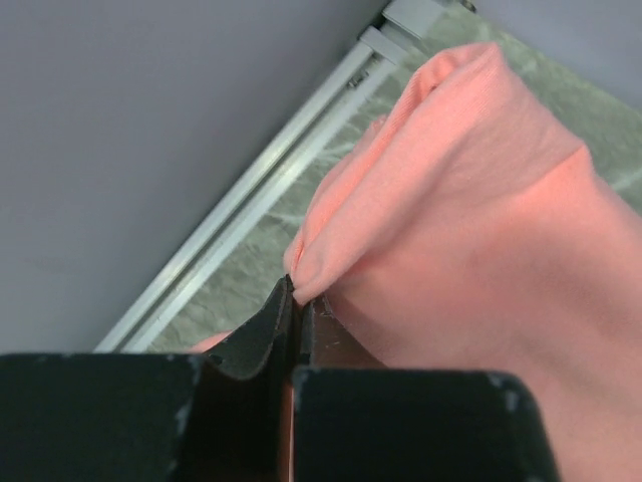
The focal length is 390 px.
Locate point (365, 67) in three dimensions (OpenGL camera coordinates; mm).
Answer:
(24, 90, -201)

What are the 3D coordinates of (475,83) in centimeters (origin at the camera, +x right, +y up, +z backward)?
(5.5, 5.6, -13.6)

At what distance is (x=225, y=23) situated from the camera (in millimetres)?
172

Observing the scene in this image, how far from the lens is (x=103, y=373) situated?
0.033m

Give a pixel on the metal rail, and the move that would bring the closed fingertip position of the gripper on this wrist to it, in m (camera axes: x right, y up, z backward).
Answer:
[252, 215], offset (-0.029, 0.032, -0.055)

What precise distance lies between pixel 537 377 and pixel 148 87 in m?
0.192

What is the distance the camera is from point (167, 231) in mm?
234

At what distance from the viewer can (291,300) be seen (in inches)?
4.73

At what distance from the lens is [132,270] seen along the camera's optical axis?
237 mm

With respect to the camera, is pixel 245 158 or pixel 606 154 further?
pixel 245 158

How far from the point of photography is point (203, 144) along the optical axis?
209 mm

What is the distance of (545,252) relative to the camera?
0.471 ft

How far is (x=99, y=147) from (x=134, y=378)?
167 mm

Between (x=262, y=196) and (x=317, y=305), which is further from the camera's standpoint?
(x=262, y=196)

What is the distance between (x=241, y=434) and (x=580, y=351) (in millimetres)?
134

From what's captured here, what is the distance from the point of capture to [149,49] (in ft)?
0.511

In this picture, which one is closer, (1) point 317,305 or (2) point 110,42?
(1) point 317,305

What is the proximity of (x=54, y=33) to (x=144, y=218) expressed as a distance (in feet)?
0.338
